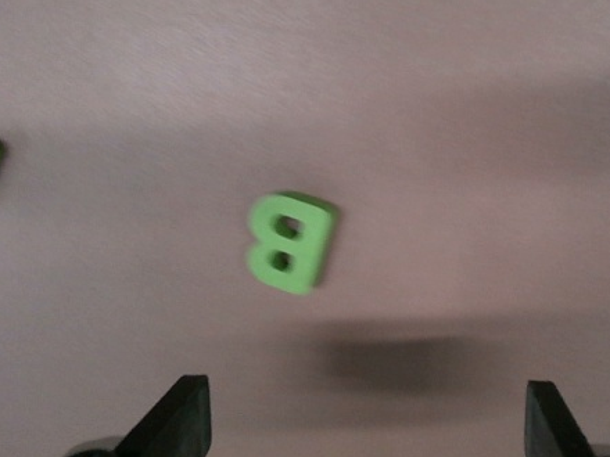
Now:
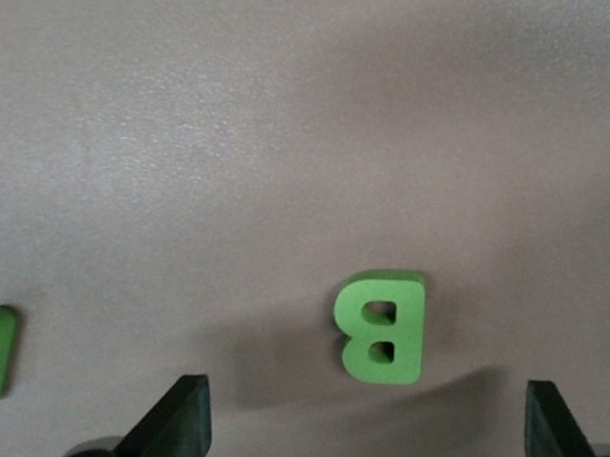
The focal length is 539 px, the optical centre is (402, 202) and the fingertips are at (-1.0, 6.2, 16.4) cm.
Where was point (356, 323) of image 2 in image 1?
[266, 230]
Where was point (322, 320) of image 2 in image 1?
[240, 219]
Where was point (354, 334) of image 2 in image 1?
[261, 238]
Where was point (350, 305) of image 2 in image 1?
[266, 214]
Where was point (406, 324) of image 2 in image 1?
[309, 244]
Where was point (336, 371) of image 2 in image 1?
[238, 265]
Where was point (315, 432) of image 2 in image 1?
[210, 313]
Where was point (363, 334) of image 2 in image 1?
[269, 241]
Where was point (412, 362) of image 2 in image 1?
[305, 276]
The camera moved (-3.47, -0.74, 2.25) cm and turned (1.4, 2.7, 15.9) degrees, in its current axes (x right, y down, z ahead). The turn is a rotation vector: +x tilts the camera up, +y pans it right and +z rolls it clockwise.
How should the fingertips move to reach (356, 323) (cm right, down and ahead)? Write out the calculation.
Match in image 1: (266, 230)
Lens distortion: small
Corrected for the turn = (266, 230) rotated by (-1.4, -2.7, -15.9) degrees = (254, 284)
Disparity in x = 254 - 356 = -102 px
Pixels from centre = 254 - 402 = -148 px
Depth = (focal length * move right - pixels from centre * move ahead) / disparity = (539 * (-3.47) - (-148) * 2.25) / (-102) = (-1870.33 - (-333)) / (-102) = -1537.33 / (-102) = 15.1 cm
Right of the camera = (x - centre x) * depth / focal length = (356 - 402) * 15.1 / 539 = -1.3 cm
Down from the camera = (y - centre y) * depth / focal length = (323 - 202) * 15.1 / 539 = 3.4 cm
From the fingertips = (right, down, depth) - fingertips = (-1.3, 3.4, 15.1) - (-1.0, 6.2, 16.4) = (-0.3, -2.8, -1.3) cm
If I closed now, would that point be between the fingertips? no
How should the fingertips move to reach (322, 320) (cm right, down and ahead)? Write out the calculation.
Match in image 1: (240, 219)
Lens distortion: small
Corrected for the turn = (240, 219) rotated by (-1.4, -2.7, -15.9) degrees = (225, 280)
Disparity in x = 225 - 322 = -97 px
Pixels from centre = 225 - 402 = -177 px
Depth = (focal length * move right - pixels from centre * move ahead) / disparity = (539 * (-3.47) - (-177) * 2.25) / (-97) = (-1870.33 - (-398.25)) / (-97) = -1472.08 / (-97) = 15.2 cm
Right of the camera = (x - centre x) * depth / focal length = (322 - 402) * 15.2 / 539 = -2.3 cm
Down from the camera = (y - centre y) * depth / focal length = (320 - 202) * 15.2 / 539 = 3.3 cm
From the fingertips = (right, down, depth) - fingertips = (-2.3, 3.3, 15.2) - (-1.0, 6.2, 16.4) = (-1.3, -2.9, -1.2) cm
If I closed now, would that point be between the fingertips? no
